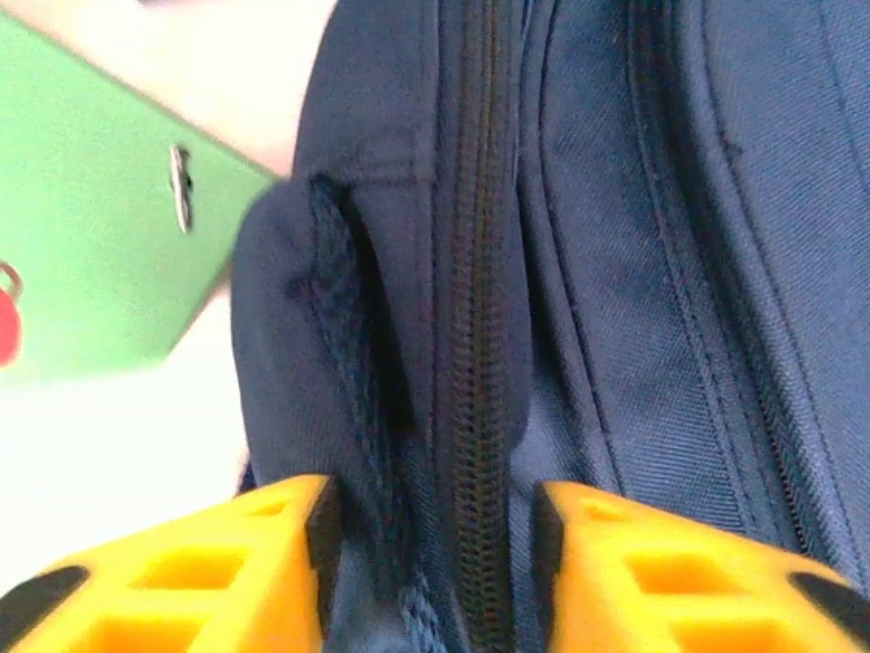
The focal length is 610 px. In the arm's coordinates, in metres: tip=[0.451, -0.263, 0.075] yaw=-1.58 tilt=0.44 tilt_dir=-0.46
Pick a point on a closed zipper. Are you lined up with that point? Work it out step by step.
Closed zipper: pixel (483, 374)
Spot straight below the gripper: (437, 508)
Offset right in the picture: about 0.005 m
Offset up in the picture: about 0.022 m
Picture right, in the arm's axes = (cos(yaw), sin(yaw)) = (cos(-1.58), sin(-1.58)) = (-0.009, -1.000)
Picture up, in the arm's axes = (-sin(yaw), cos(yaw)) = (1.000, -0.009)
Move = offset right * picture right + offset up * picture up = 0.005 * (-0.009, -1.000) + 0.022 * (1.000, -0.009) = (0.022, -0.005) m
Target = tip + move = (0.451, -0.263) + (0.022, -0.005) = (0.473, -0.268) m
Length of the move = sqrt(0.022^2 + (-0.005)^2) = 0.023 m
Lined up (within 0.02 m)? 0.023 >= 0.02, so no
